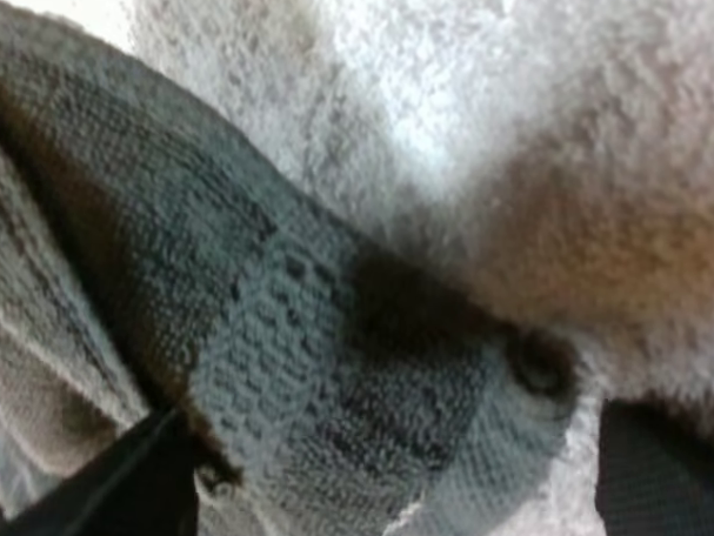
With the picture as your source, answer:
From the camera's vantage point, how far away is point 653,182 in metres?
0.089

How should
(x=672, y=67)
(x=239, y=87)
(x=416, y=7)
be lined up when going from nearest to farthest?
(x=672, y=67), (x=416, y=7), (x=239, y=87)

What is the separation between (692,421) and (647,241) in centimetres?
2.6

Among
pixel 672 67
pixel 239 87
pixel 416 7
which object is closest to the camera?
pixel 672 67

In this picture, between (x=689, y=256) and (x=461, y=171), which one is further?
(x=461, y=171)

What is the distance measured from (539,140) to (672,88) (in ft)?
0.068

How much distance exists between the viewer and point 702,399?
0.095 metres

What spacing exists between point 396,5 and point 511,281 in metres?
0.047

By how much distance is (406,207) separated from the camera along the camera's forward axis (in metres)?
0.129

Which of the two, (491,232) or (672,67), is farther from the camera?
(491,232)

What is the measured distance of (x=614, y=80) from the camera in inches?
3.45

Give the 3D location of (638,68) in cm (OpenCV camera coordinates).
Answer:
(3.3, -2.4, 8.5)

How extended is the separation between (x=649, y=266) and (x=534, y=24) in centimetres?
3.5

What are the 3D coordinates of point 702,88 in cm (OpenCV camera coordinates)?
(3.8, -2.0, 8.0)

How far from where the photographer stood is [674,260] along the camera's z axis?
0.091m

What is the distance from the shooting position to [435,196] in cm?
12.1

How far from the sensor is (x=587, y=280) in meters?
0.103

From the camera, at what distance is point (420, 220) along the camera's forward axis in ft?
0.419

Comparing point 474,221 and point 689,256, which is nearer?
point 689,256

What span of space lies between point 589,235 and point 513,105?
0.070 feet

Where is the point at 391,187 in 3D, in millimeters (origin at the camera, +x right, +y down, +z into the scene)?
(6, -15, 129)

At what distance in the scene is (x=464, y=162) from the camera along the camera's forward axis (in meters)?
0.113
